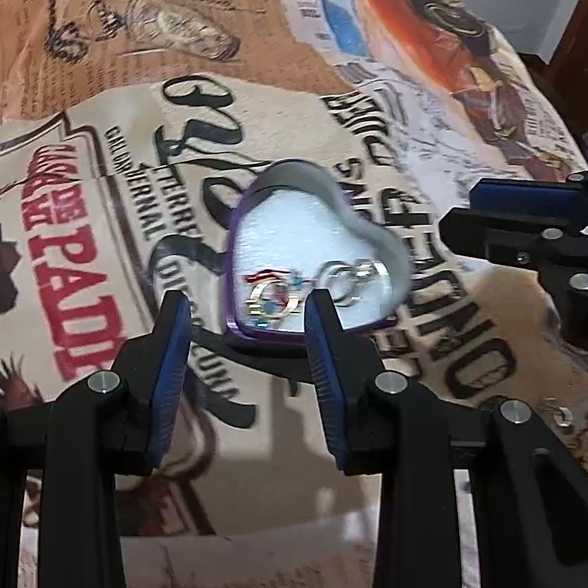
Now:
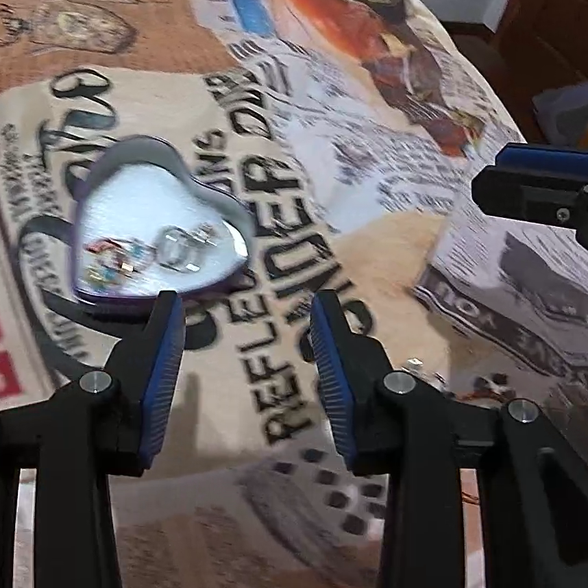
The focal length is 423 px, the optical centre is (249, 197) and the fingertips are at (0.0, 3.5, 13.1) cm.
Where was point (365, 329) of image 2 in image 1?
[510, 366]
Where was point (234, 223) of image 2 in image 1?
[382, 258]
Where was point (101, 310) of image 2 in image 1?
[257, 345]
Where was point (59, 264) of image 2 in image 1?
[201, 291]
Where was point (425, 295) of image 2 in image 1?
[549, 334]
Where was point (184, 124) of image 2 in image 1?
[312, 147]
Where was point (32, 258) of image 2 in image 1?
[167, 282]
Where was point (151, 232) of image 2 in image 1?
[312, 264]
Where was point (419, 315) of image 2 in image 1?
[546, 354]
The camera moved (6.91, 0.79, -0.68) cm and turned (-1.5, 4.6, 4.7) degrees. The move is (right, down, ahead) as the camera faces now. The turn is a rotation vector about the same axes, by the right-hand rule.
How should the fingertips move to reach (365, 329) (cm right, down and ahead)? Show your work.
Same point in image 1: (510, 366)
Lens distortion: too large to triangulate
Depth ~ 19.4 cm
Right of the camera ~ 5.7 cm
Down from the camera ~ 6.5 cm
From the fingertips = (right, down, depth) - fingertips = (5.7, 6.5, 19.4) - (0.0, 3.5, 13.1) = (5.7, 3.0, 6.3) cm
Between the fingers? no
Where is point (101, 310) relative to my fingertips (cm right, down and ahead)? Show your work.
Same point in image 1: (257, 345)
Lens distortion: too large to triangulate
Depth ~ 20.9 cm
Right of the camera ~ -7.9 cm
Down from the camera ~ 6.0 cm
From the fingertips = (right, down, depth) - fingertips = (-7.9, 6.0, 20.9) - (0.0, 3.5, 13.1) = (-7.9, 2.5, 7.8) cm
Between the fingers? no
